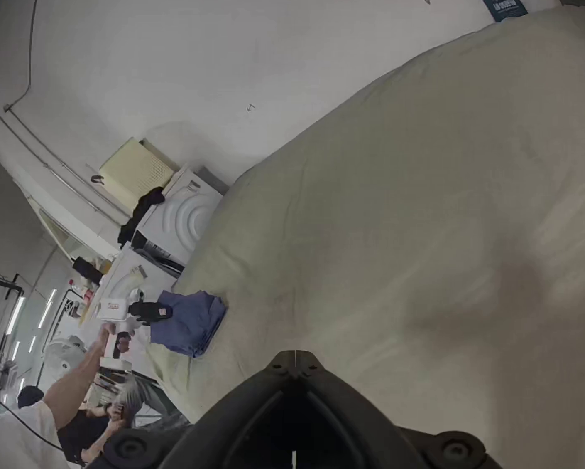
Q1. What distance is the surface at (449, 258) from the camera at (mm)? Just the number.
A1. 197

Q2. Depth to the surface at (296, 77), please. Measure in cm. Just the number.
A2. 93.2

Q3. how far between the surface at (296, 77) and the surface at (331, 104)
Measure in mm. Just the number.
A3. 207

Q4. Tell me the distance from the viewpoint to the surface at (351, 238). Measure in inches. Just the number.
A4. 12.8

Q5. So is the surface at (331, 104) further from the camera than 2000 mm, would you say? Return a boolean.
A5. False

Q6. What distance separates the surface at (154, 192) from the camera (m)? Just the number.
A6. 1.250

